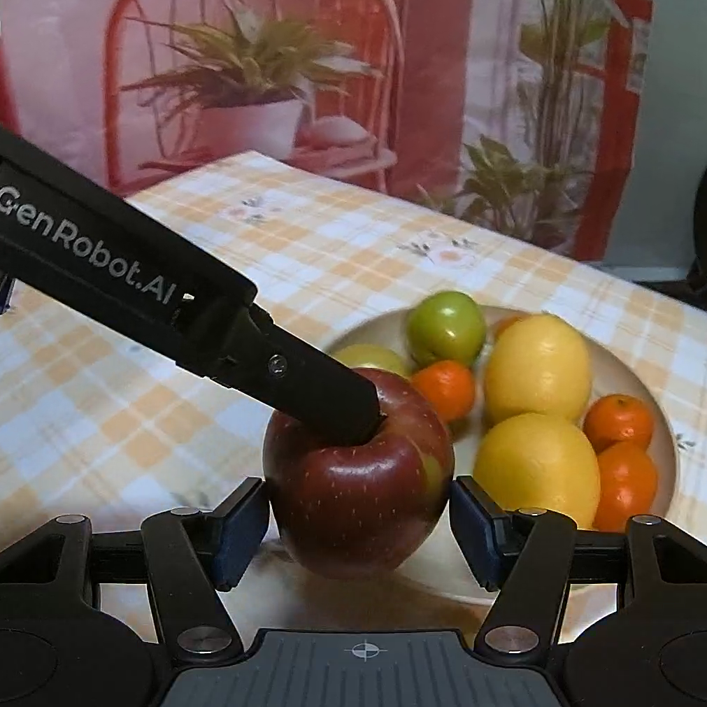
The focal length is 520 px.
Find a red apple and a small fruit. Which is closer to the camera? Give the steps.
Red apple: pixel (354, 511), depth ≈ 12.4 cm
Small fruit: pixel (447, 384), depth ≈ 24.9 cm
Comparison: 12.4 < 24.9
Closer: red apple
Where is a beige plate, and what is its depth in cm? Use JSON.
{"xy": [439, 568], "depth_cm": 20.4}
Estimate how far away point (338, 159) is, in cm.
71.7
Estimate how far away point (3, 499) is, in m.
0.226
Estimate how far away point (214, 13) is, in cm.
52.7
